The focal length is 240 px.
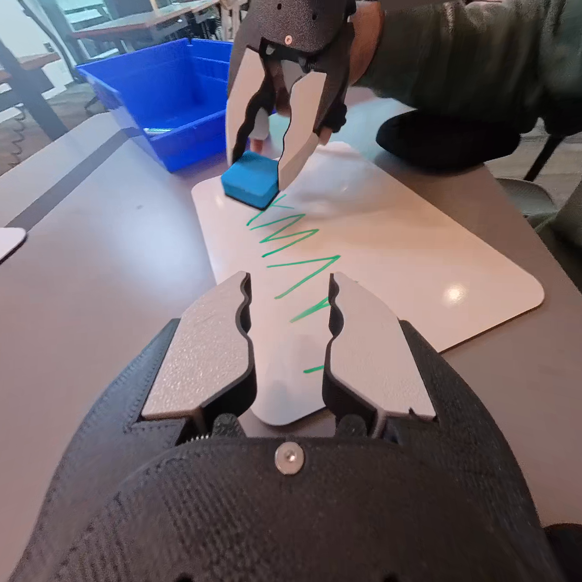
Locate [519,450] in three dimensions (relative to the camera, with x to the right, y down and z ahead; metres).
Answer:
(0.120, 0.084, 0.128)

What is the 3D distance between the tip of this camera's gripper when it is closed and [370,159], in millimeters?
266

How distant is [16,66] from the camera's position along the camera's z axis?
1.724ft

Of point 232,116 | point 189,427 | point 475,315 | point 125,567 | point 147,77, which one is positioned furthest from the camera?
point 147,77

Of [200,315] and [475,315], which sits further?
[475,315]

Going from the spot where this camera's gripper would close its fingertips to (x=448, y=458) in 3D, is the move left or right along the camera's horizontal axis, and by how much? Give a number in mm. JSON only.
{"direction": "right", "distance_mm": 35}

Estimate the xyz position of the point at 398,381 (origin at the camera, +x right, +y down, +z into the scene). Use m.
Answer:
(0.031, 0.026, 0.070)

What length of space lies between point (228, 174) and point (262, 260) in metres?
0.085

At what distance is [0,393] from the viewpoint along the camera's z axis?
0.594 feet

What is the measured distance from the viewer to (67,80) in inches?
164.61

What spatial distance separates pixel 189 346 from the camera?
0.265ft

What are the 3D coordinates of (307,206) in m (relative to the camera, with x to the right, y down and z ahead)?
(0.019, -0.096, 0.277)

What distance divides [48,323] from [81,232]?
136 millimetres

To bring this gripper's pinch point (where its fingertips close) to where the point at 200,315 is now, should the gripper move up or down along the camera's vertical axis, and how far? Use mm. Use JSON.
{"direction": "down", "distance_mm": 18}

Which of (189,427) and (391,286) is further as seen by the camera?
(391,286)

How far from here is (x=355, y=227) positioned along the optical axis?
0.247m

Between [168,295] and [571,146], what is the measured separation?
8.235ft

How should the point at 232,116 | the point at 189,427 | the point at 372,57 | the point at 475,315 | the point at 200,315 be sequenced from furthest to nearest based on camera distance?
the point at 372,57 > the point at 232,116 > the point at 475,315 > the point at 200,315 > the point at 189,427

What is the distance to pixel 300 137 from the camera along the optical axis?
208 millimetres

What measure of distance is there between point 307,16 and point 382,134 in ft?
0.586

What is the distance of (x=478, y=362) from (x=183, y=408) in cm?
17.6

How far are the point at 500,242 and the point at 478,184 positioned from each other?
93 millimetres

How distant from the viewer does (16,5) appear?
3.468 metres

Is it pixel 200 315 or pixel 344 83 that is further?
pixel 344 83

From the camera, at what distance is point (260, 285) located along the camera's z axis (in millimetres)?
215

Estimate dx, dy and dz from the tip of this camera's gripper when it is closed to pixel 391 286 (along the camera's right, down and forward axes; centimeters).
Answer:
(8.2, 0.5, 5.4)

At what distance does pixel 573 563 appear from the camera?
96mm
